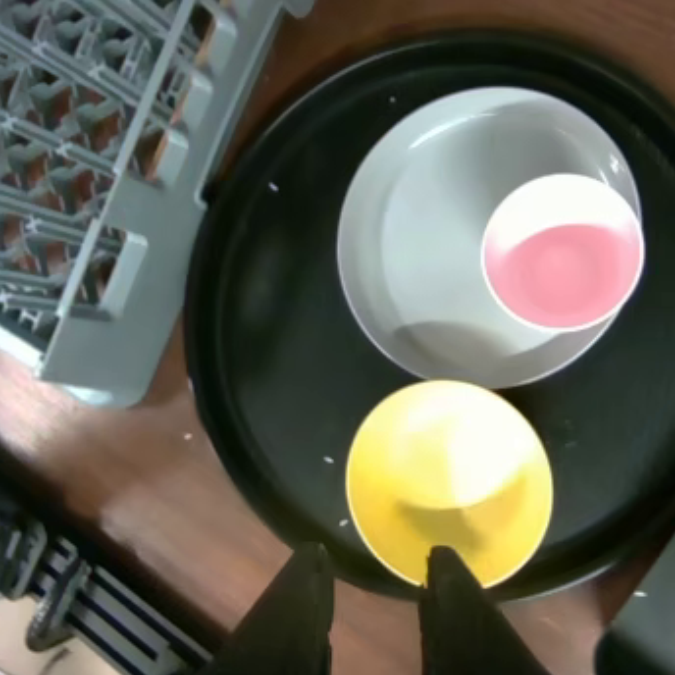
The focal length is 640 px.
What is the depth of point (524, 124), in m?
0.40
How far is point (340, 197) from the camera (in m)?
0.45
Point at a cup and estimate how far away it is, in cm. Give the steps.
Location: (562, 240)
Endpoints: (481, 253), (642, 253)
Size in the image = 642 - 481 = 161 px
Actual size: about 7.6 cm
Distance = focal length * actual size / size in the image = 640 * 7.6 / 161 = 30.2 cm
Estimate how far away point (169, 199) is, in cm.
42.8
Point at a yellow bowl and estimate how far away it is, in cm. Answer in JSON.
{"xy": [448, 466], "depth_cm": 40.6}
